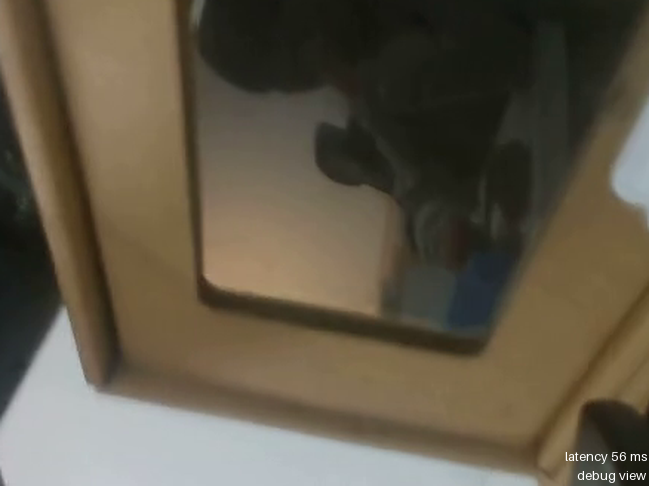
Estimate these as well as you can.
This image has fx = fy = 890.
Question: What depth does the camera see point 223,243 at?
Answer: 0.211 m

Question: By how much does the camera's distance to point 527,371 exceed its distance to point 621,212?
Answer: 0.046 m

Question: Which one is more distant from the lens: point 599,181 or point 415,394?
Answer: Point 415,394

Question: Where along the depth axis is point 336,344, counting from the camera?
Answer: 0.236 m

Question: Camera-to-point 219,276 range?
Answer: 0.220 m

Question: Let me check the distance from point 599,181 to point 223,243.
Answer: 0.085 m

